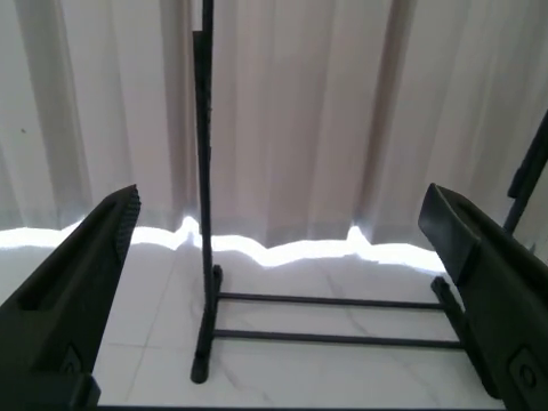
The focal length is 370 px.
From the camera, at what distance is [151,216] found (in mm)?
1268

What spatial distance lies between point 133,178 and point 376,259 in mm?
870

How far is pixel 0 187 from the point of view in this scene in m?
1.132

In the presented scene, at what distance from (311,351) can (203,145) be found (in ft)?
2.007

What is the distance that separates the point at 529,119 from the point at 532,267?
120.4cm

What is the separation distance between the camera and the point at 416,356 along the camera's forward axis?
100.1 cm

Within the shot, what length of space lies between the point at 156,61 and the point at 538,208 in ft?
4.237

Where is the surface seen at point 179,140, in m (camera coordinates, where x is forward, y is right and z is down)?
(1.168, -0.299, -0.204)

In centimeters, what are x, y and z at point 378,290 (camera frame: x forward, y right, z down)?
(120.5, 33.1, 27.2)

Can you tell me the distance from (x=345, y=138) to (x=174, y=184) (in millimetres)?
569

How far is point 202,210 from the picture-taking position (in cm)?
82.7

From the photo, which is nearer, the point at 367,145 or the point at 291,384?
the point at 291,384

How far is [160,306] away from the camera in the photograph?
1.055m

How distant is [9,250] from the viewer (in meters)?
1.164

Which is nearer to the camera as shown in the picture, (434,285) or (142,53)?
(142,53)

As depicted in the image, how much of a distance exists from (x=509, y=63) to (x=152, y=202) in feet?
3.717

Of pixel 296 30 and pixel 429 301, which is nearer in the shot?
pixel 296 30

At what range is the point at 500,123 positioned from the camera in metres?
1.127

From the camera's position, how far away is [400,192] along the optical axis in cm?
123.7

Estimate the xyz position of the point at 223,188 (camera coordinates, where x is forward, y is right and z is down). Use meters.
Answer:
(1.227, -0.169, -0.054)

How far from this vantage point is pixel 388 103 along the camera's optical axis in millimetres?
1124
